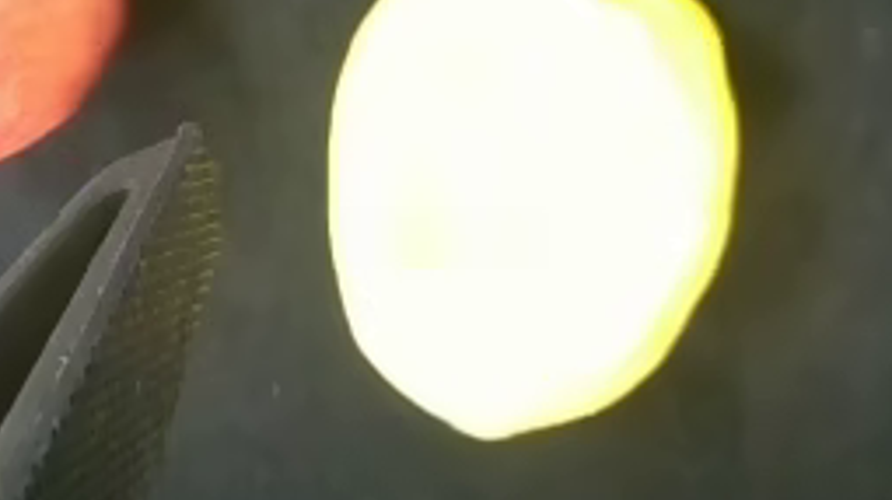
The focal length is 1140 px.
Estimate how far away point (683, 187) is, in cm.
15.3
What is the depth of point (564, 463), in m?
0.230
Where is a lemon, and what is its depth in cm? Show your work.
Location: (533, 155)
Edges: (365, 22), (686, 324)
Span in pixels = sqrt((686 - 365)^2 + (324 - 22)^2) = 441 px
True span: about 6.3 cm
Depth = focal length * true span / span in pixels = 1140 * 6.3 / 441 = 16.3 cm
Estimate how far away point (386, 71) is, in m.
0.157
